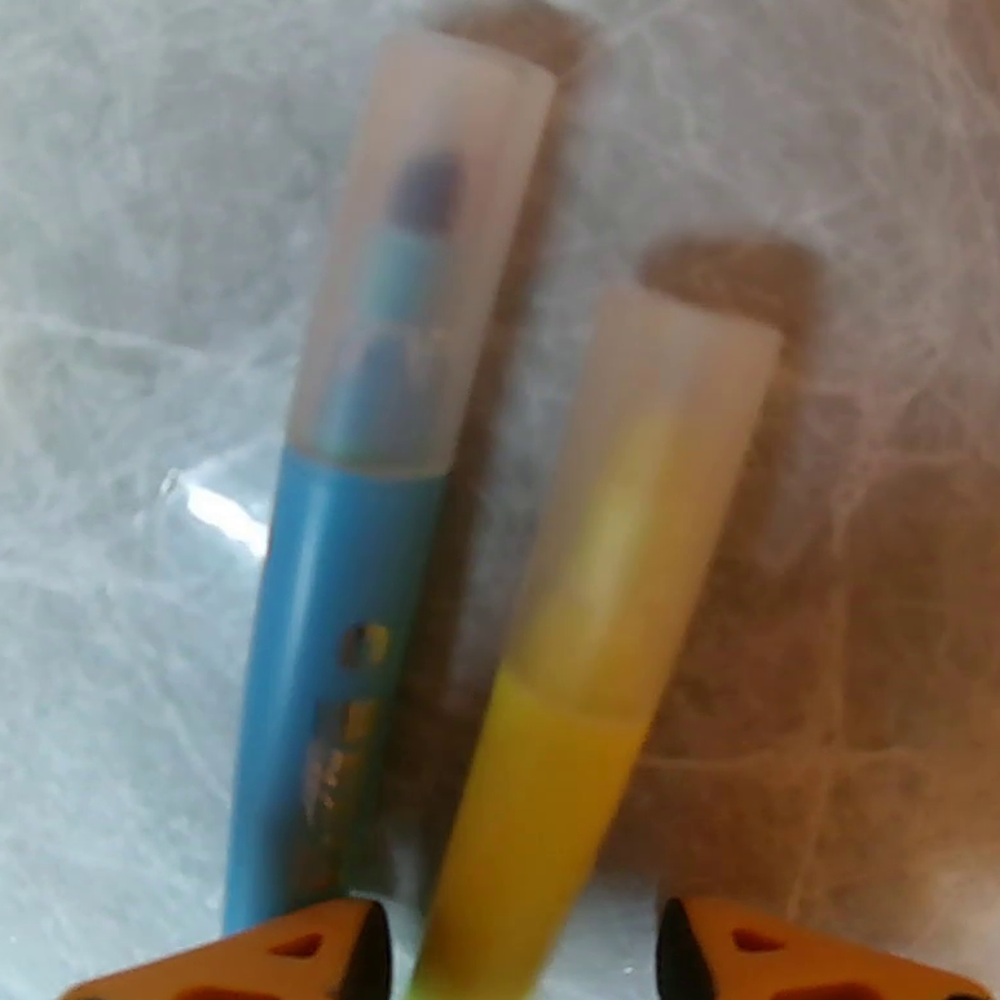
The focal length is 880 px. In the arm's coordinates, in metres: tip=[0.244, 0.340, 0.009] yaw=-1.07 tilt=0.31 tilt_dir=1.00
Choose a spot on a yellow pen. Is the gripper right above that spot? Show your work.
Yellow pen: at (675, 386)
Where the gripper would land: (523, 911)
Error right in the picture ≈ 0.013 m
Error up in the picture ≈ 0.059 m
Picture right, in the arm's axes = (cos(yaw), sin(yaw)) = (cos(-1.07), sin(-1.07)) = (0.480, -0.877)
Picture up, in the arm's axes = (-sin(yaw), cos(yaw)) = (0.877, 0.480)
Move = error right × picture right + error up × picture up = 0.013 × (0.480, -0.877) + 0.059 × (0.877, 0.480) = (0.058, 0.017) m
Goal = tip + move = (0.244, 0.340) + (0.058, 0.017) = (0.302, 0.357) m
Distance to move = √(0.058² + 0.017²) = 0.060 m
Lined up (within 0.02 m)? 0.060 ≥ 0.02, so no
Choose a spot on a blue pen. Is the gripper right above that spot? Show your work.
Blue pen: at (457, 114)
Where the gripper would land: (523, 911)
Error right in the picture ≈ -0.006 m
Error up in the picture ≈ 0.083 m
Picture right, in the arm's axes = (cos(yaw), sin(yaw)) = (cos(-1.07), sin(-1.07)) = (0.480, -0.877)
Picture up, in the arm's axes = (-sin(yaw), cos(yaw)) = (0.877, 0.480)
Move = error right × picture right + error up × picture up = -0.006 × (0.480, -0.877) + 0.083 × (0.877, 0.480) = (0.070, 0.045) m
Goal = tip + move = (0.244, 0.340) + (0.070, 0.045) = (0.314, 0.385) m
Distance to move = √(0.070² + 0.045²) = 0.083 m
Lined up (within 0.02 m)? 0.083 ≥ 0.02, so no
